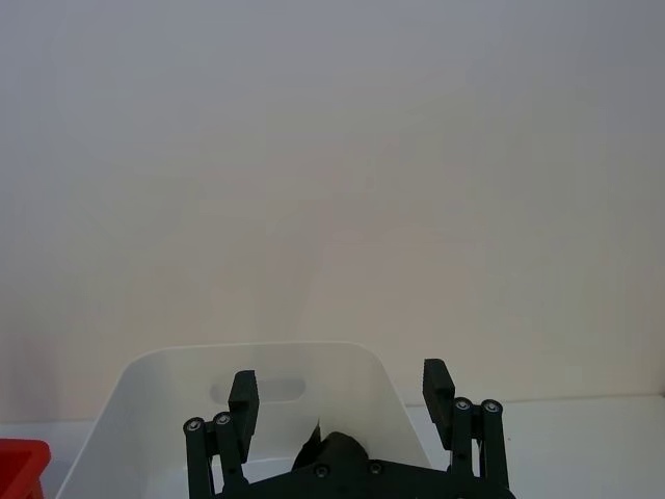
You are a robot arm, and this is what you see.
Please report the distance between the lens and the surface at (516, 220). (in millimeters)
382 millimeters from the camera.

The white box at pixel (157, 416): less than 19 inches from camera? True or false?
true

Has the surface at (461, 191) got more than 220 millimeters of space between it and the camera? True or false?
true

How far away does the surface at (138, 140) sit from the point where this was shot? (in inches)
Somewhere near 12.5 inches.

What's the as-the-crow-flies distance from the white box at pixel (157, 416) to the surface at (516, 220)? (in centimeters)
It comes to 35.9 centimeters.

